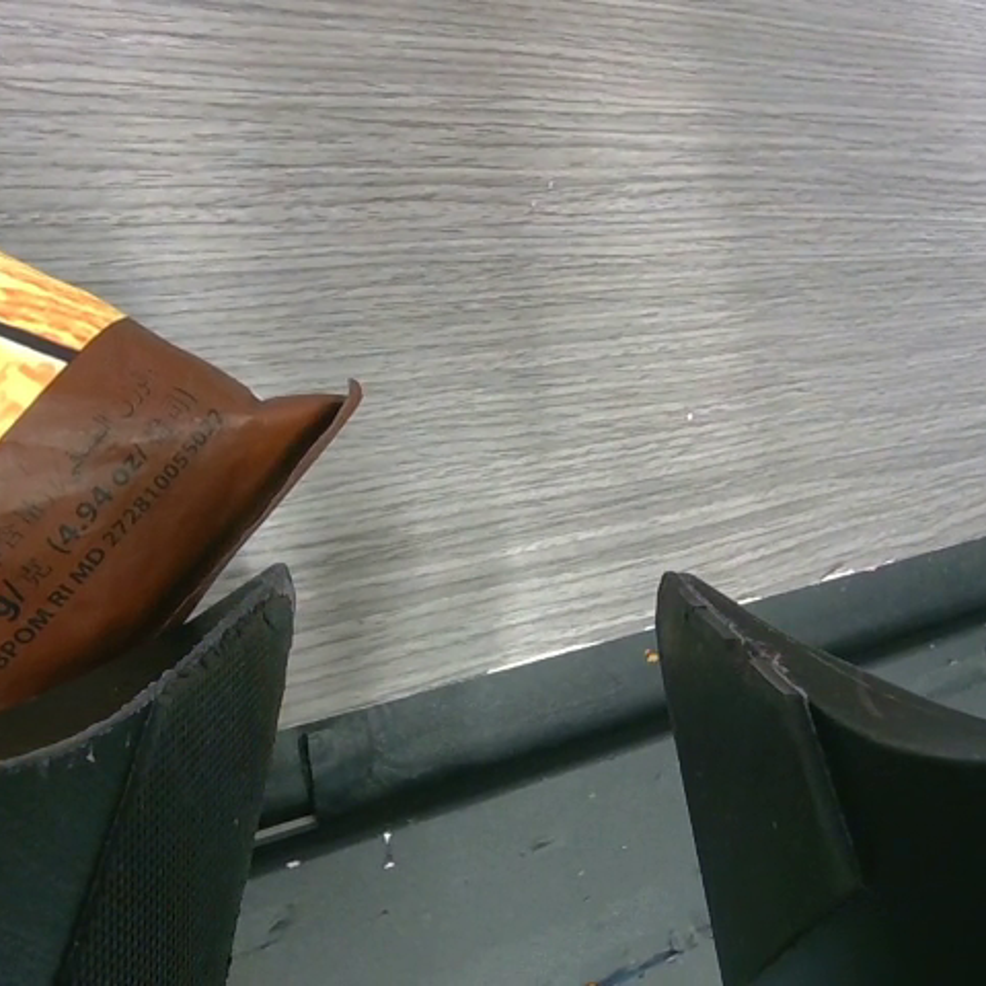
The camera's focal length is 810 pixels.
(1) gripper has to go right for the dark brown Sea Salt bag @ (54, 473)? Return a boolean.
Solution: False
